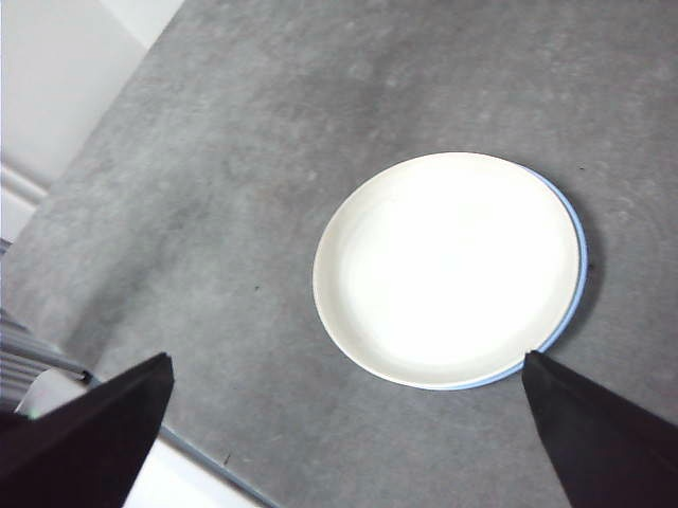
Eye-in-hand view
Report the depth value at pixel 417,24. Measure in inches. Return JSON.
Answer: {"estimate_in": 21.9}
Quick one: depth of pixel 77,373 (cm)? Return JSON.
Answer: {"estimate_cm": 54.6}
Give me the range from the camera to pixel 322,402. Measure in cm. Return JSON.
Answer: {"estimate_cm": 39.6}
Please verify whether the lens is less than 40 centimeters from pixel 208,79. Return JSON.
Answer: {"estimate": false}
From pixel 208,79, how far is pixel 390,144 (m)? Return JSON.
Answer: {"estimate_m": 0.355}
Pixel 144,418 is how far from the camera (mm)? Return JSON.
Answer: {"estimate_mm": 108}
